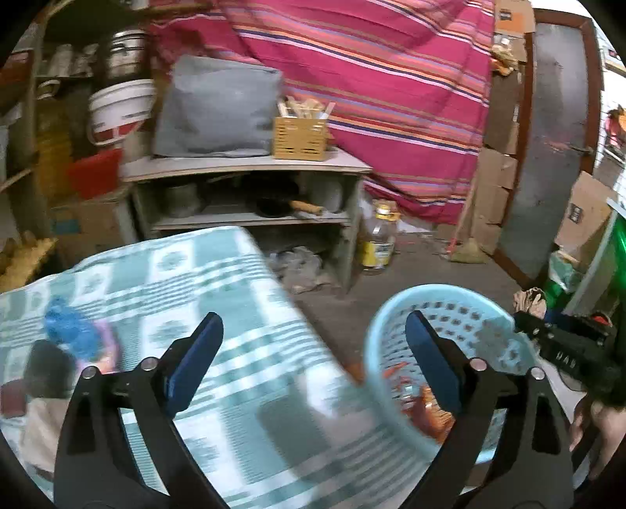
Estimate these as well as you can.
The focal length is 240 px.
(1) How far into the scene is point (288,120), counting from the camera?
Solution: The distance between the lens and point (288,120) is 24.8 in.
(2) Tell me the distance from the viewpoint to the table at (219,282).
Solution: Seen from the camera, the table at (219,282) lies at a depth of 12.5 in.
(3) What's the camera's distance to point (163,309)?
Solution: Seen from the camera, point (163,309) lies at a depth of 10.5 in.
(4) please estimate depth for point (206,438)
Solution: Relative to the camera, point (206,438) sits at a depth of 5.7 in.
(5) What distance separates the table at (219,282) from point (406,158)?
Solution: The table at (219,282) and point (406,158) are 43.2 in apart.
